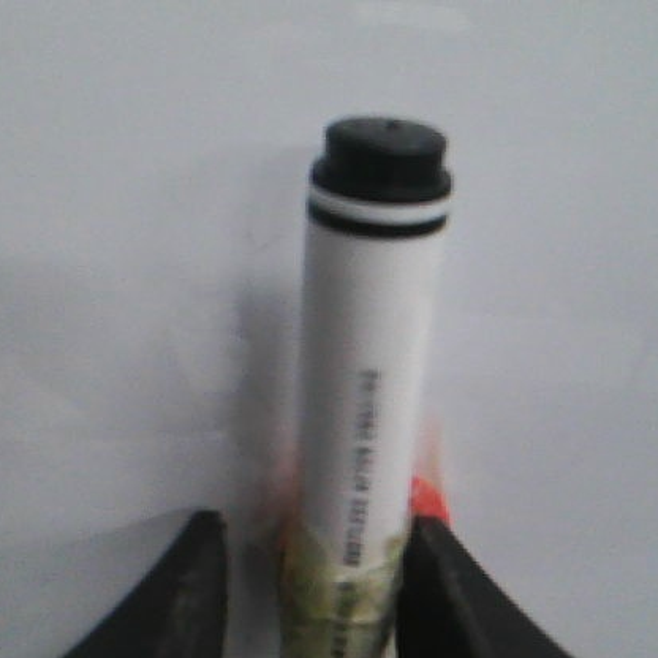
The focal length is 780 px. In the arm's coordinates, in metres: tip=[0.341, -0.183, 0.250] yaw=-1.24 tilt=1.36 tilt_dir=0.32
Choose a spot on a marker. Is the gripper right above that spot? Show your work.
Marker: pixel (378, 190)
Spot straight below the gripper: (316, 570)
Error right in the image ≈ 0.001 m
Error up in the image ≈ -0.006 m (as if seen from straight overhead; perspective puts the point's pixel above the landing spot)
Image right, in the arm's axes = (cos(yaw), sin(yaw)) = (cos(-1.24), sin(-1.24)) = (0.325, -0.946)
Image up, in the arm's axes = (-sin(yaw), cos(yaw)) = (0.946, 0.325)
Move = error right * image right + error up * image up = 0.001 * (0.325, -0.946) + (-0.006) * (0.946, 0.325) = (-0.005, -0.003) m
Target = tip + move = (0.341, -0.183) + (-0.005, -0.003) = (0.336, -0.186) m
Length of the move = sqrt((-0.005)^2 + (-0.003)^2) = 0.006 m
Lined up (within 0.02 m)? 0.006 < 0.02, so yes
